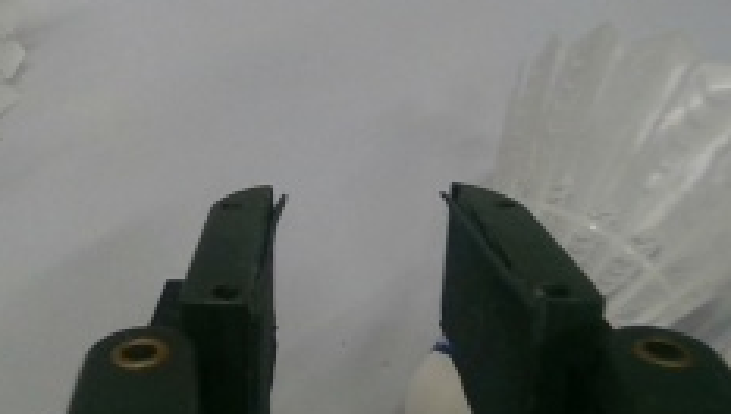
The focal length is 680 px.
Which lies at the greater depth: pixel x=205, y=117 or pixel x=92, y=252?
pixel x=205, y=117
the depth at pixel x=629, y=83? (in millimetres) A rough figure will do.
approximately 129 millimetres
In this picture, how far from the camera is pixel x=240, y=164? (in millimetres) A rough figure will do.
approximately 161 millimetres
